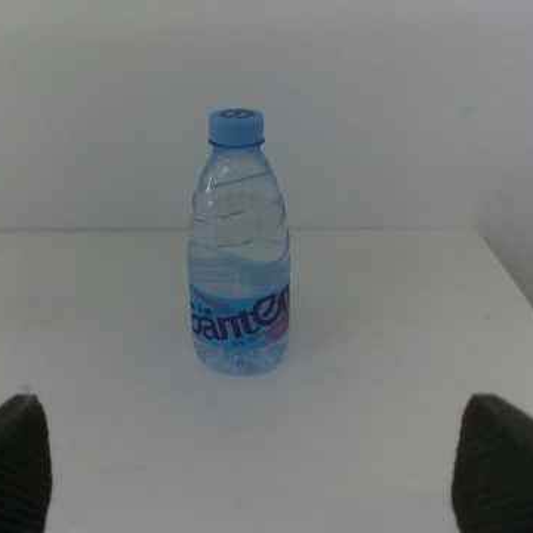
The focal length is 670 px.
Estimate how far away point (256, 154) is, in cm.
39.5
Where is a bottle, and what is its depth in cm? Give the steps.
Position in the image: (239, 234)
Endpoints: (238, 110), (238, 373)
Size in the image = 373 − 110 = 263 px
Real size ≈ 16.6 cm
Distance = focal length × real size ÷ size in the image = 670 × 16.6 ÷ 263 = 42.3 cm
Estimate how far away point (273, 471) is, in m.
0.363
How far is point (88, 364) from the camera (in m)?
0.456
